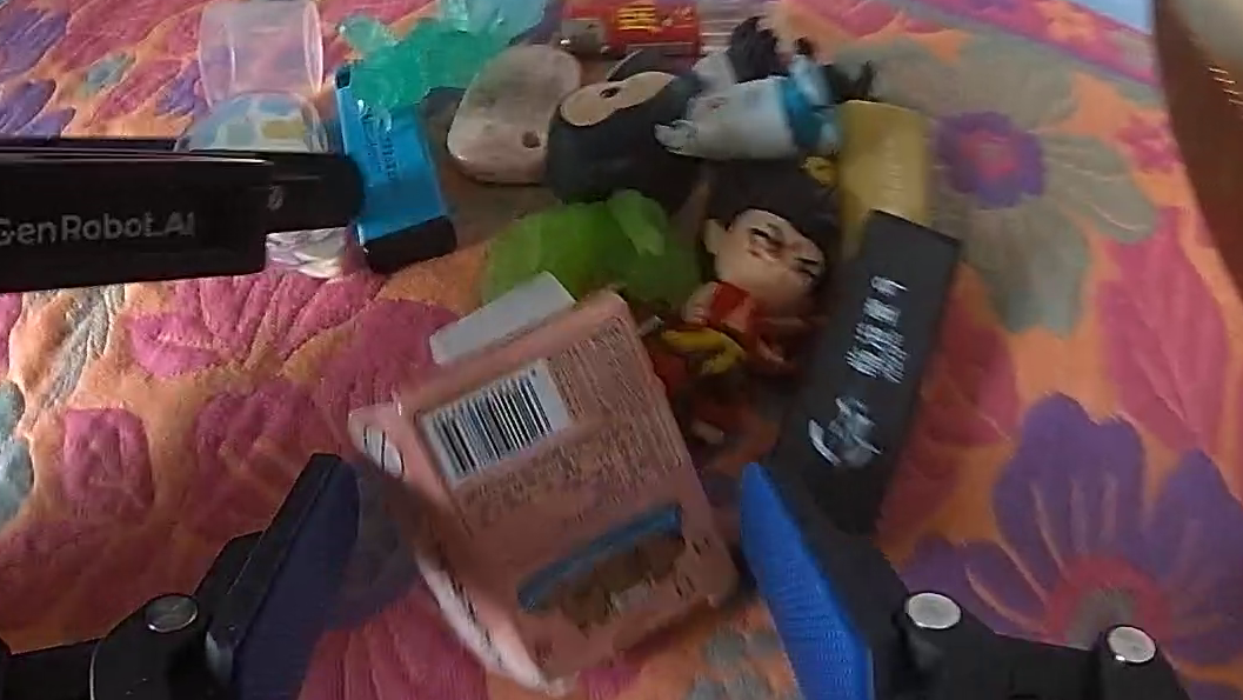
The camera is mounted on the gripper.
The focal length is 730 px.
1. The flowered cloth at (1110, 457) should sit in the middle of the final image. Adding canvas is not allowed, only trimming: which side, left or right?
left
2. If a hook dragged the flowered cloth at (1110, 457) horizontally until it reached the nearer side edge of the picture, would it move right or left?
right
